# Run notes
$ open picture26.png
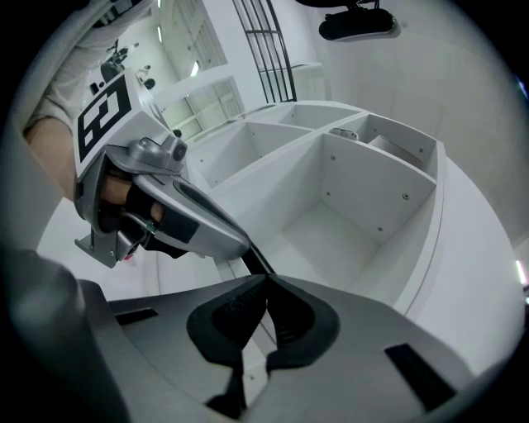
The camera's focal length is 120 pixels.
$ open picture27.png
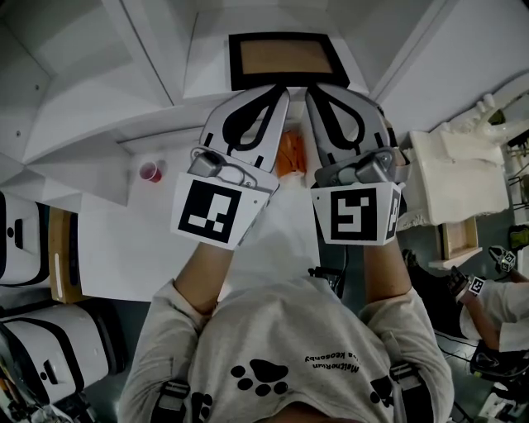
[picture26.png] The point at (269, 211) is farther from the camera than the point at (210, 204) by 19 cm.
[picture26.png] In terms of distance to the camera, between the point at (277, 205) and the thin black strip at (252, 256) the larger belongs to the point at (277, 205).
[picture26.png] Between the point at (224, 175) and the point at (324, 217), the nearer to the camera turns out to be the point at (324, 217).
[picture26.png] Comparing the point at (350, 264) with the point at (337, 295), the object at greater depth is the point at (350, 264).
